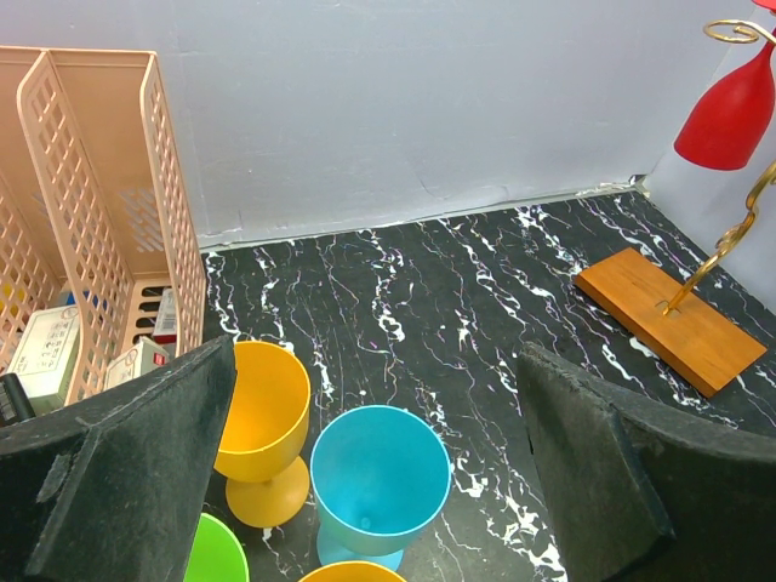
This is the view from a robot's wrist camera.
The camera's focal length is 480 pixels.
gripper has to go right for the green cup at pixel (216, 552)? Reply YES or NO.
NO
gripper has to go right for the orange cup at pixel (261, 401)? Reply YES or NO.
NO
remaining fingertip advance to the teal cup at pixel (378, 474)?
approx. 4.4 centimeters
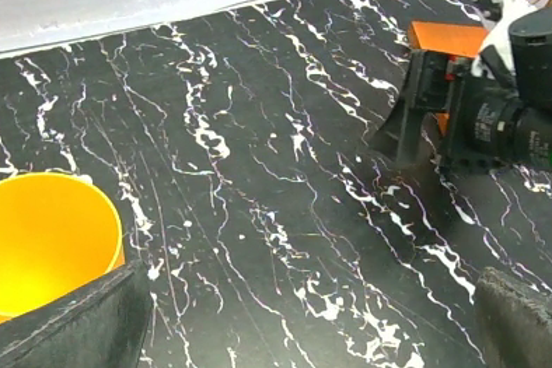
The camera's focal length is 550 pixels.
gripper has to go right for the yellow cup at pixel (25, 242)? Reply YES or NO.
NO
remaining fingertip advance to the yellow cup at pixel (25, 242)?
approx. 11.1 centimeters
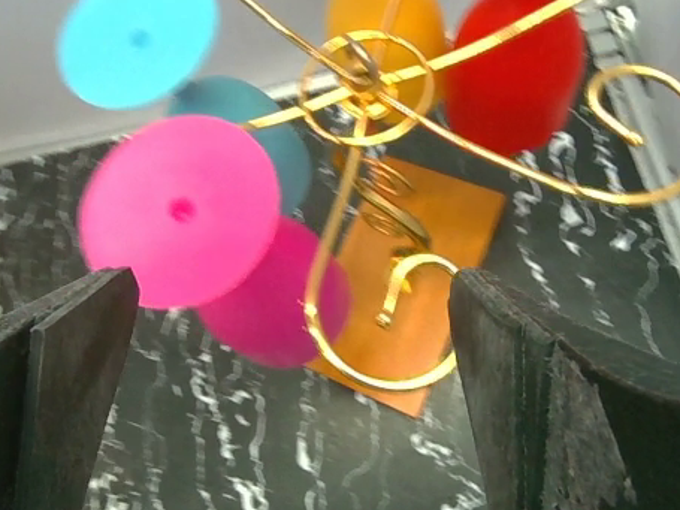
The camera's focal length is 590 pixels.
gripper has to go right for the gold curls at pixel (362, 87)? Reply YES or NO.
YES
remaining fingertip advance to the gold curls at pixel (362, 87)?
approx. 11.3 centimeters
